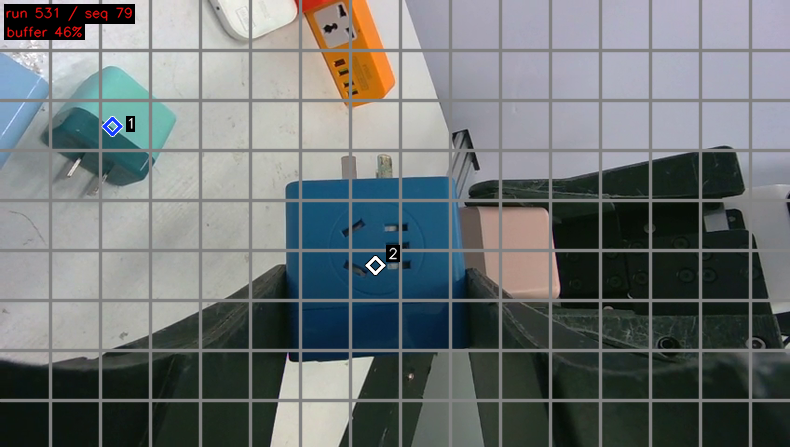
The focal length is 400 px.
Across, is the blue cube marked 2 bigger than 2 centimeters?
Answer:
yep
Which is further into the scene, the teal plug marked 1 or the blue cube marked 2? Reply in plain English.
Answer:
The farther one is the teal plug.
